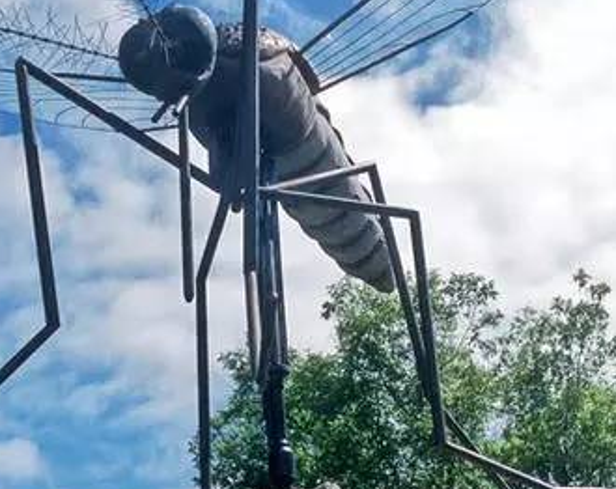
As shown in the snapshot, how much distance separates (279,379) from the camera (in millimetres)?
5066

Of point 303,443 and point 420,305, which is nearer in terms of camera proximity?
point 420,305

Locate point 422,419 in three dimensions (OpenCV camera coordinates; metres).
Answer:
(2.19, 3.34, 21.69)

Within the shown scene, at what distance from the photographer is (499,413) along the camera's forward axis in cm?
2341

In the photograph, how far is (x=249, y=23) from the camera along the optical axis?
16.5 feet

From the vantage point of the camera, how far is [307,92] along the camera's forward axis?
5.65m

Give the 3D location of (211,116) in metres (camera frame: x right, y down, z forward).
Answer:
(-0.47, -0.62, 5.42)

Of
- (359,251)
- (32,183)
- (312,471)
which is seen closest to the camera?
(32,183)

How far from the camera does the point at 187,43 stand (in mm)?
5047

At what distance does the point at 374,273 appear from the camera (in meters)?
6.46

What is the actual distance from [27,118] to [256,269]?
121 centimetres

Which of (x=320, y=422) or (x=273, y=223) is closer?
(x=273, y=223)

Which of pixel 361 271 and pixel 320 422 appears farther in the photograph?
pixel 320 422

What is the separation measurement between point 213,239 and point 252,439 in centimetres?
1677

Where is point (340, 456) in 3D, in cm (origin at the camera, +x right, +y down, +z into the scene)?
(60, 394, 2097)

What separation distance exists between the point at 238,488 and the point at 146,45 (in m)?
16.9

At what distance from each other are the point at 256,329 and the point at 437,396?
40.1 inches

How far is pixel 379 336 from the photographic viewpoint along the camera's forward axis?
23063 millimetres

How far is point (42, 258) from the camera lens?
468 centimetres

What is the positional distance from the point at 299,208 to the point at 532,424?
16.9 m

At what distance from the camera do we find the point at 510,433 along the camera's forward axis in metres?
22.4

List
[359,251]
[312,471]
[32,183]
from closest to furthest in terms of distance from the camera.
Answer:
[32,183]
[359,251]
[312,471]

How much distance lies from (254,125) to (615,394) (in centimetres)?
1895
